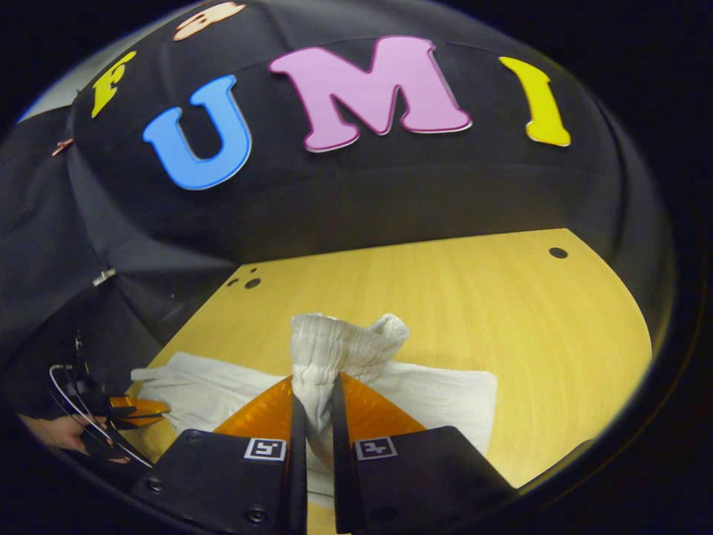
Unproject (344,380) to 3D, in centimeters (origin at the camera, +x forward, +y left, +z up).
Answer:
(11.8, 0.4, -7.0)

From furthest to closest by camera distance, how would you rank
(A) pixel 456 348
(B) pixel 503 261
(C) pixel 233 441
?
(B) pixel 503 261 > (A) pixel 456 348 > (C) pixel 233 441

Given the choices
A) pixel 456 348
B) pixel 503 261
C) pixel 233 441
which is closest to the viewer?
pixel 233 441

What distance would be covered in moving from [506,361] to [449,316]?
5.56 inches

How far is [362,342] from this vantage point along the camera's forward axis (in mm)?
148

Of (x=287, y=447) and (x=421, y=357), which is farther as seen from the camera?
(x=421, y=357)

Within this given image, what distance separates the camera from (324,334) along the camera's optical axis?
0.389 feet

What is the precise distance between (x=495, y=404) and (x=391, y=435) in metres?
0.229

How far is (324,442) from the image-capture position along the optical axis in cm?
7.9

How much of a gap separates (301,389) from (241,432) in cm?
4.5

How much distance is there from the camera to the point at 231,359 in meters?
0.402

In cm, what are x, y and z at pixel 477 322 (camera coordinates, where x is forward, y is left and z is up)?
(34.7, -20.4, -9.8)

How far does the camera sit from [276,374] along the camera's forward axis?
1.142ft

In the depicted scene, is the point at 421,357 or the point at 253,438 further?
the point at 421,357

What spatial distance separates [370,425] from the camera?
0.075 m

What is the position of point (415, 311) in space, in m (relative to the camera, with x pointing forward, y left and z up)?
(0.420, -0.110, -0.090)

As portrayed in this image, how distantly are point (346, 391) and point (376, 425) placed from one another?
33 millimetres

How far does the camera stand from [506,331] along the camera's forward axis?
308 millimetres

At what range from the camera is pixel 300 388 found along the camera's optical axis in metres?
0.104

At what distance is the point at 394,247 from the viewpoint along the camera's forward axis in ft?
2.250

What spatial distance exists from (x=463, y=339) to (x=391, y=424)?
29.9 centimetres

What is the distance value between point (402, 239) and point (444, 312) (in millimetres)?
331
